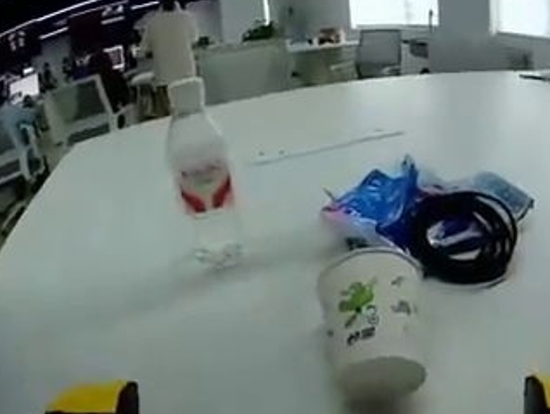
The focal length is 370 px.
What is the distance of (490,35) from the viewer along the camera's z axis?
2329mm

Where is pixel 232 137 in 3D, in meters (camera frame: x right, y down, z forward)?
(-0.091, -0.145, 0.759)

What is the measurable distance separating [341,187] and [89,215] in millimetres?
387

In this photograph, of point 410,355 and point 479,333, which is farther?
point 479,333

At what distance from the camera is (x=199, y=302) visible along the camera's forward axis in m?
0.314

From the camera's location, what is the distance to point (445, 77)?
1207 mm

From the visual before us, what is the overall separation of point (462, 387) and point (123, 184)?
0.596m

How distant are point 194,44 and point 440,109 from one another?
2374 mm

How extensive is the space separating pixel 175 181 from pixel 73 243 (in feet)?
0.797

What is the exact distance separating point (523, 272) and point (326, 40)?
12.276ft

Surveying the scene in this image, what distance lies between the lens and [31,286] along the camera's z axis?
37.1cm

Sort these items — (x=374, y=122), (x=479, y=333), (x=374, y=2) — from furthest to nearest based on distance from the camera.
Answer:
(x=374, y=2), (x=374, y=122), (x=479, y=333)

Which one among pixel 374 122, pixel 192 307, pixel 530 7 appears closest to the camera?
pixel 192 307

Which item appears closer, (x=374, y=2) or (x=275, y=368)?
(x=275, y=368)

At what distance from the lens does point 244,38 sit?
3.571 meters

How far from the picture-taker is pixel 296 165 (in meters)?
0.567

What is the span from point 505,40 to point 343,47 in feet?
5.101

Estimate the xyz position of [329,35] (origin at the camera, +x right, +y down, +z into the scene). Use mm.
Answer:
(517, -1803, 3512)

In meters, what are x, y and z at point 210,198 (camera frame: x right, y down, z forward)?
(-0.057, -0.008, 0.318)

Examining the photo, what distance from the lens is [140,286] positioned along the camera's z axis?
1.137ft

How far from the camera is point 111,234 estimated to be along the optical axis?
0.456 m

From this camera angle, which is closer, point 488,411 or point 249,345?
point 488,411

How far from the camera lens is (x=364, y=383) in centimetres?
18.8
